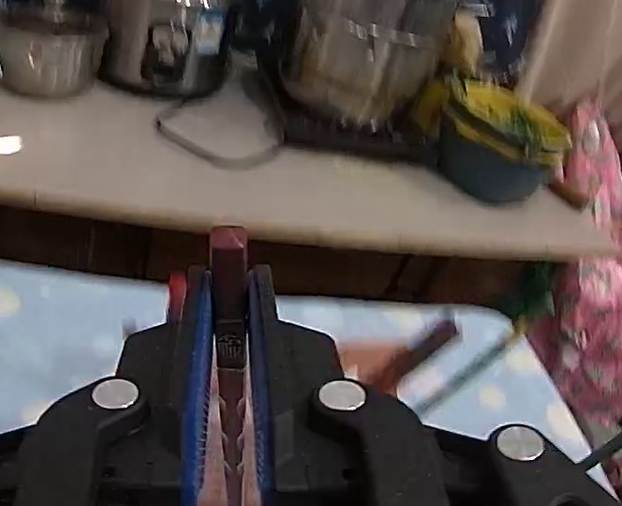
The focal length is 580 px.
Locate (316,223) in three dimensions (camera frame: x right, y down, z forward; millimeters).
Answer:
(7, -38, 751)

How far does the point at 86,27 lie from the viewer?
78.6 centimetres

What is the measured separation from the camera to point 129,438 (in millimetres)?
77

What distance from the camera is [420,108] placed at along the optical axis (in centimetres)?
103.7

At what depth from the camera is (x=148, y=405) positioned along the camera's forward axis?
0.268ft

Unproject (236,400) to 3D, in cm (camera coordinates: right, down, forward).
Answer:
(-1.6, 3.4, 12.7)

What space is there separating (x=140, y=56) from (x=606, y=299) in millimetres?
984

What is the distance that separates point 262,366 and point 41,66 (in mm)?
822

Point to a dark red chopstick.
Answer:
[230, 424]

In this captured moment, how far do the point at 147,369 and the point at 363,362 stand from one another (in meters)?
0.353

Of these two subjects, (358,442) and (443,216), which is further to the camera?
(443,216)

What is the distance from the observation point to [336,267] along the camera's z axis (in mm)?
937

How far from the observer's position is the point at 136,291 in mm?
597

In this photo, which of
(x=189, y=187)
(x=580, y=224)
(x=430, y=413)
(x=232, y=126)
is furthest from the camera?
(x=580, y=224)

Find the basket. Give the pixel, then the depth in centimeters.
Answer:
[416,349], 35.5 centimeters

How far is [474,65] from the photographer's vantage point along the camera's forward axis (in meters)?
1.045

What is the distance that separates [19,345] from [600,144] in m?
1.194

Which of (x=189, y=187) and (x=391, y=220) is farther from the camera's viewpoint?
(x=391, y=220)

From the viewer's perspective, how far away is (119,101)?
2.849 feet
